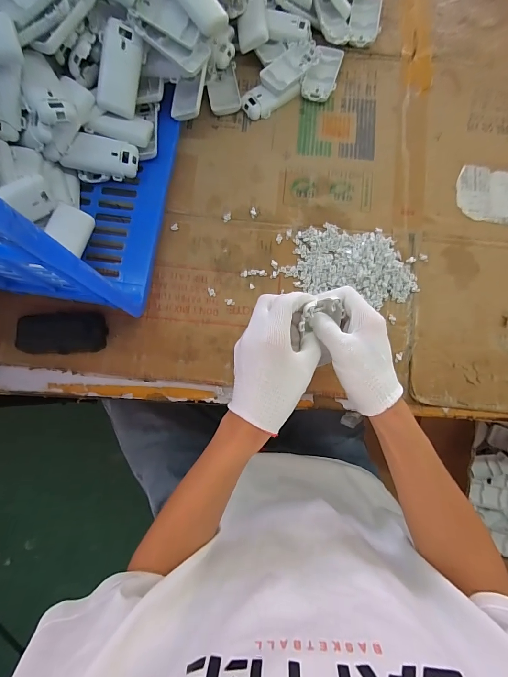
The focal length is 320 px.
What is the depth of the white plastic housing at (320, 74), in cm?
48.9
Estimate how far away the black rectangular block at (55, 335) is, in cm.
43.1
